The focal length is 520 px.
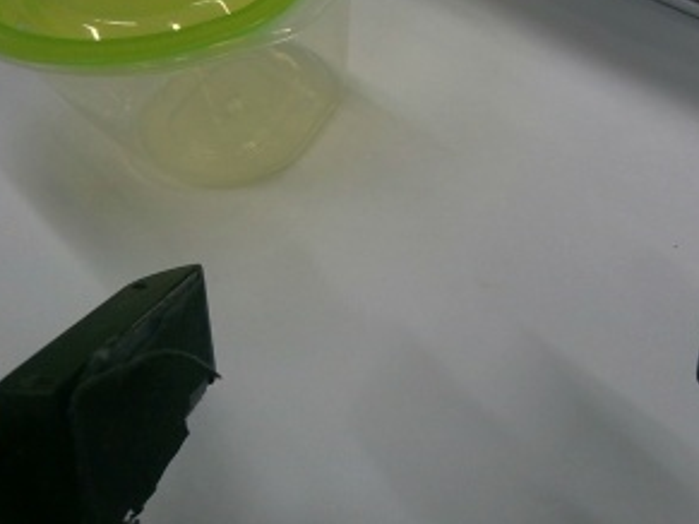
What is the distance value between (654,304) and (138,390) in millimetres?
123

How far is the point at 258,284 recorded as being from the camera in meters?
0.153

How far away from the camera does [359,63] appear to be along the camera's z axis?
193 mm

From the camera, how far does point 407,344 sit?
13.6cm

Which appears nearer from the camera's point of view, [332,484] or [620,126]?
[332,484]

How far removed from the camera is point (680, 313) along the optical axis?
0.418 feet

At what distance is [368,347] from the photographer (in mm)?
138

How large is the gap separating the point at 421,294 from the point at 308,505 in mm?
59

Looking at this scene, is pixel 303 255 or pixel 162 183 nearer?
pixel 303 255

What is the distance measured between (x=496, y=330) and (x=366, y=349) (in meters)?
0.034

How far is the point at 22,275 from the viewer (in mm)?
167

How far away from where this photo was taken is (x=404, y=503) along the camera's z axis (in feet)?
0.387

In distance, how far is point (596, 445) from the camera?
0.380 feet

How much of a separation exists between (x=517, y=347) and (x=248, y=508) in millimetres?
75

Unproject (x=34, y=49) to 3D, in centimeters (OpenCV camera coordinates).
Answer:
(-6.9, -4.7, 12.2)

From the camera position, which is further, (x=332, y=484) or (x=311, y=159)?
(x=311, y=159)

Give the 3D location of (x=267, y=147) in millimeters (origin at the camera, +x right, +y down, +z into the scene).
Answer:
(-27, -38, 178)
